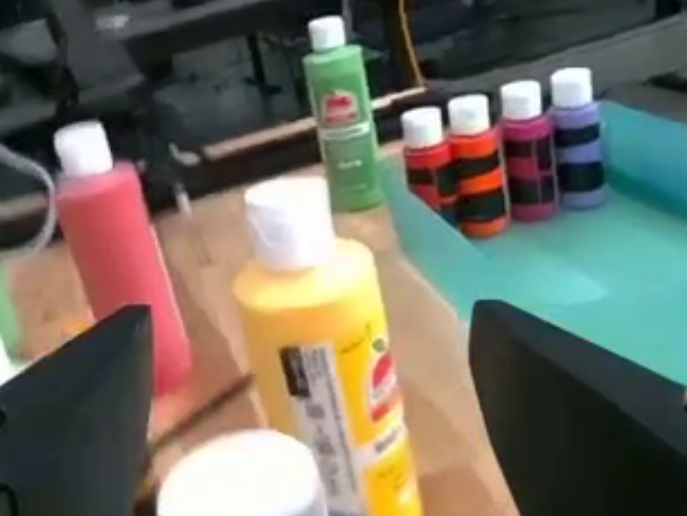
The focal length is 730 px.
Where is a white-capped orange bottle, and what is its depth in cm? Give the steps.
Position in the image: (309, 289)
Opposite edges: (261, 398), (395, 371)
Span in pixels = √((395 - 261)² + (398 - 371)²) = 137 px
True span ≈ 4.7 cm
Depth = focal length × true span / span in pixels = 730 × 4.7 / 137 = 25.0 cm
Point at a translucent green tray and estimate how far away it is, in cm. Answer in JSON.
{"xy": [670, 248], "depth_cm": 45.8}
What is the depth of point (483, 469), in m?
0.327
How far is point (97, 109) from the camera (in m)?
0.696
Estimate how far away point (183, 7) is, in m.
1.254
